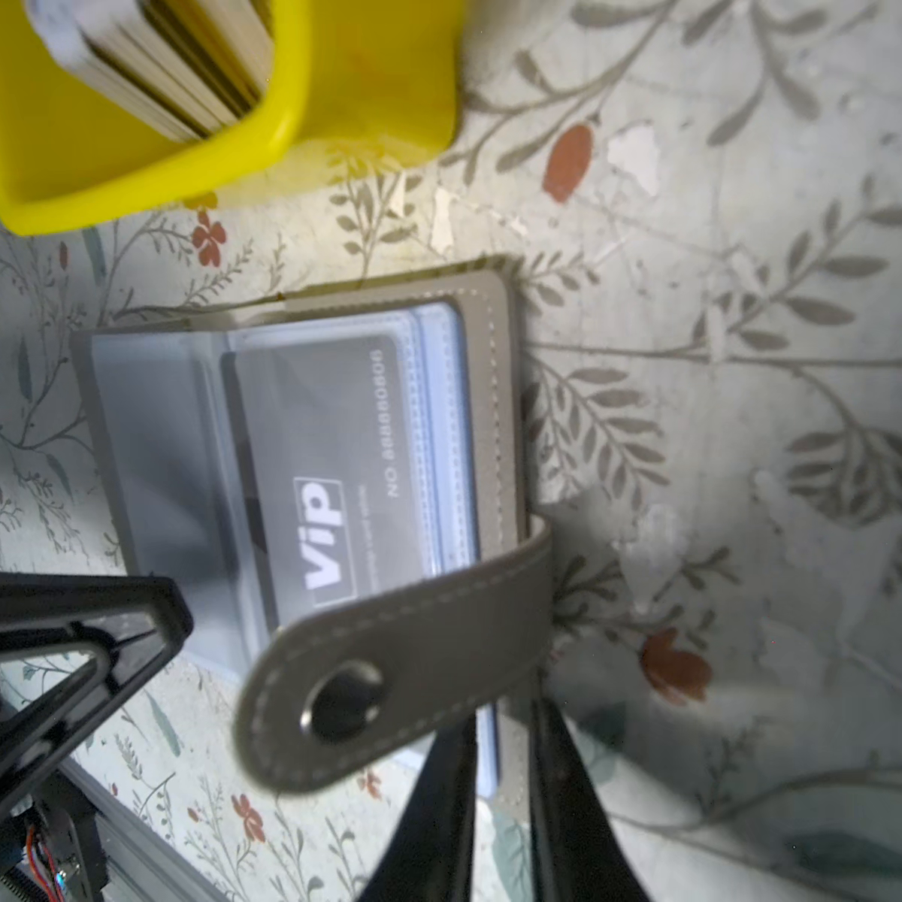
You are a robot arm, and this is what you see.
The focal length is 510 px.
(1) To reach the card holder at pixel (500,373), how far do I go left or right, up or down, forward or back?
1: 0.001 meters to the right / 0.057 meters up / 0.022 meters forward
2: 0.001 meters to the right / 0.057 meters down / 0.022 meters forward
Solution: 1
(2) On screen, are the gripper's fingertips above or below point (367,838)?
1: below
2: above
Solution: 2
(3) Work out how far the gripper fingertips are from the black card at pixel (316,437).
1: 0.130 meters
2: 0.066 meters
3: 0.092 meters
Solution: 2
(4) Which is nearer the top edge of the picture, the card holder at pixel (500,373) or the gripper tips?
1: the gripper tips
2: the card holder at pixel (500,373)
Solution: 2
